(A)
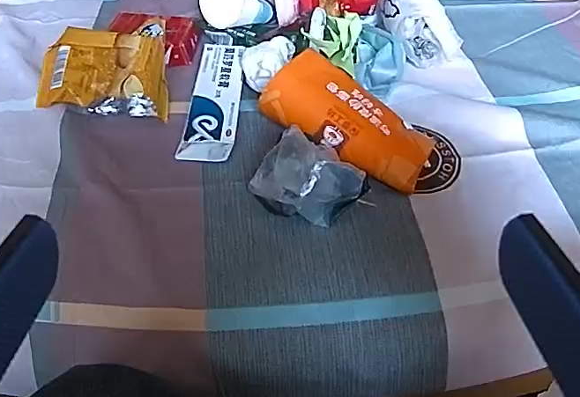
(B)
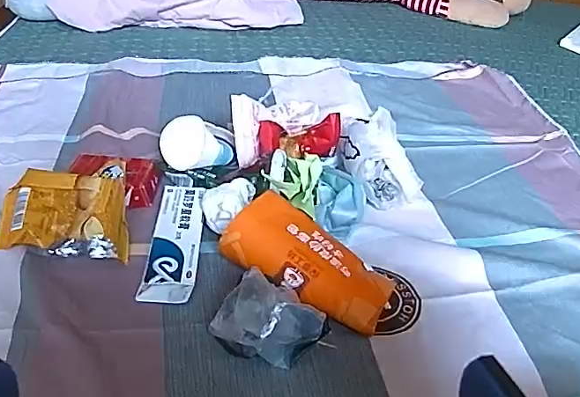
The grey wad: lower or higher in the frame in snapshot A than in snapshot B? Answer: higher
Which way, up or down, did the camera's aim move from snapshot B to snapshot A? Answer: down
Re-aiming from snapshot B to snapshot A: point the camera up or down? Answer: down
